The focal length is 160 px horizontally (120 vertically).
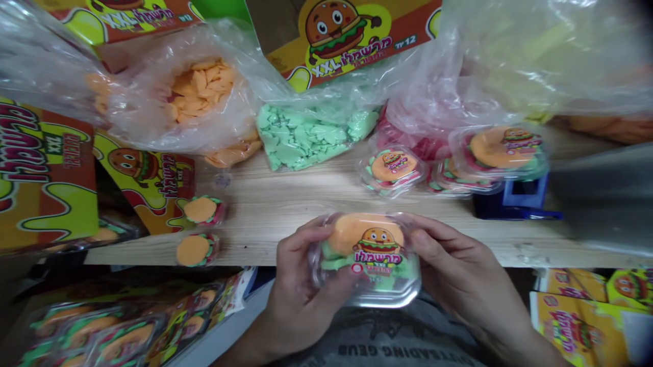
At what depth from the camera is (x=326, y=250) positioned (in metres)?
0.128

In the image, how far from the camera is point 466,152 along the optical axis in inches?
7.10

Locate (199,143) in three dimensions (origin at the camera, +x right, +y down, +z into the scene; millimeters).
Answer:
(-212, -83, 260)

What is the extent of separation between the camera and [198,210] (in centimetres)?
29.4

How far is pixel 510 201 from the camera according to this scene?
0.228 meters

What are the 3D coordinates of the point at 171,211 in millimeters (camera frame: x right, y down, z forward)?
(-297, 74, 300)

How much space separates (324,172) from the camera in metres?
0.327

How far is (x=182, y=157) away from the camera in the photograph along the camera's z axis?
1.186ft

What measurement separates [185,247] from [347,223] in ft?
1.088

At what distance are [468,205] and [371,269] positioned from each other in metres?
0.278

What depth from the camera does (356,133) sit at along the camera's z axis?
299 mm

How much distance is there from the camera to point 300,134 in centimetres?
29.7

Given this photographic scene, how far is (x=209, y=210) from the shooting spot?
0.292m

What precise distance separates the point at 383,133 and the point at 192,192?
42.9cm

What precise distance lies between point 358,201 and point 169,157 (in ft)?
1.317

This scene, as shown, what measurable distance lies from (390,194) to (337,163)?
12.9 cm

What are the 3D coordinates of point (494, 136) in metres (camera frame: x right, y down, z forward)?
(0.168, -0.063, 0.163)

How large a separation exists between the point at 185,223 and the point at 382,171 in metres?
0.390
